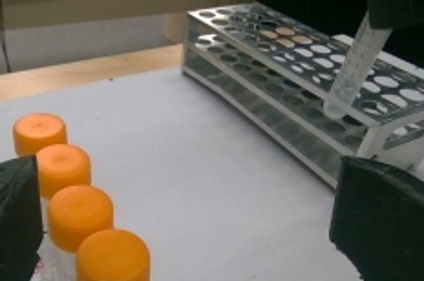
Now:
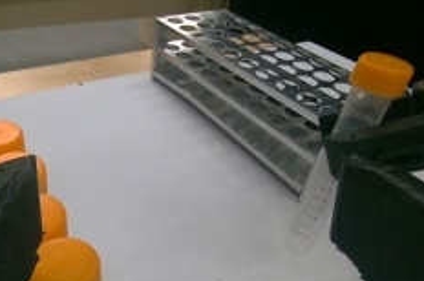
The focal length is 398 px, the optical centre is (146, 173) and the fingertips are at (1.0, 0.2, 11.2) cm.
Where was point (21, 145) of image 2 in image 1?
[63, 137]
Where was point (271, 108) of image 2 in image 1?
[307, 103]
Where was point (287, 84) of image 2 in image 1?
[323, 78]
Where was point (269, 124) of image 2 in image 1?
[304, 119]
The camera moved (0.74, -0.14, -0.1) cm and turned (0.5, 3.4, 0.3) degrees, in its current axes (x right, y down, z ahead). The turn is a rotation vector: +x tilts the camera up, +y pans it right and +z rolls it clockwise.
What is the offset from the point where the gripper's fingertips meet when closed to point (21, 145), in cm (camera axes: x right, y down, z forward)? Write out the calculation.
In image 1: (63, 137)
Lens distortion: small
Without the rotation = (63, 137) rotated by (-0.5, -3.4, -0.3) degrees = (38, 141)
Disparity in x = 38 - 21 = 17 px
Pixels from centre = 38 - 146 = -108 px
Depth = (focal length · move right - pixels from centre · move ahead) / disparity = (398 · 0.74 - (-108) · (-0.1)) / 17 = (294.52 - 10.8) / 17 = 283.72 / 17 = 16.7 cm
Right of the camera = (x - centre x) · depth / focal length = (21 - 146) · 16.7 / 398 = -5.2 cm
Down from the camera = (y - centre y) · depth / focal length = (145 - 173) · 16.7 / 398 = -1.2 cm
Offset = (right, down, depth) - fingertips = (-5.2, -1.2, 16.7) - (1.0, 0.2, 11.2) = (-6.2, -1.4, 5.5) cm
If I closed now, would that point be between the fingertips? no
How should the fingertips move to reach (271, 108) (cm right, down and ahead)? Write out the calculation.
In image 1: (307, 103)
Lens distortion: small
Without the rotation = (307, 103) rotated by (-0.5, -3.4, -0.3) degrees = (280, 107)
Disparity in x = 280 - 271 = 9 px, too small to triangulate
Estimated depth ≈ 34.2 cm
Right of the camera = (x - centre x) · depth / focal length = (271 - 146) · 34.2 / 398 = 10.7 cm
Down from the camera = (y - centre y) · depth / focal length = (108 - 173) · 34.2 / 398 = -5.6 cm
Offset = (right, down, depth) - fingertips = (10.7, -5.6, 34.2) - (1.0, 0.2, 11.2) = (9.7, -5.8, 23.0) cm
If I closed now, would that point be between the fingertips? no
